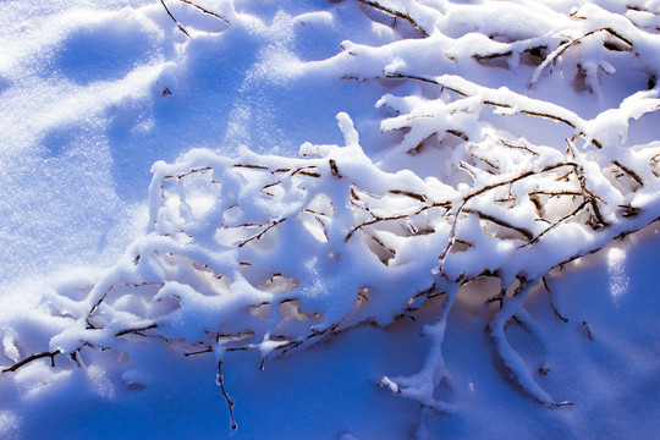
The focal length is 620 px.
(1) Estimate the true distance between the small branch fork at (226,395) and the dark brown branch at (502,223). Give it in metres. Reply in plain English.
Solution: 0.437 m
(2) Estimate how far from the lens the small branch fork at (226,395) is. Give it in metres. Reply in plain English.
Solution: The small branch fork at (226,395) sits about 0.779 m away.
(3) Which is at a greater distance from the camera, the dark brown branch at (502,223) or the spot at (18,53)? Reply in plain English.
Solution: The spot at (18,53) is deeper.
(4) What distance is the spot at (366,77) from the camera at? Give it in metres. Reply in plain English.
Solution: Close to 1.098 m.
(5) Give the depth of the spot at (126,373) relative to the camera. Give it in metres. Reply in plain English.
Solution: Somewhere near 0.834 m.
(6) From this vantage point, how far off is the spot at (139,175)? Give it in metres. Reply in plain English.
Solution: Roughly 0.998 m.
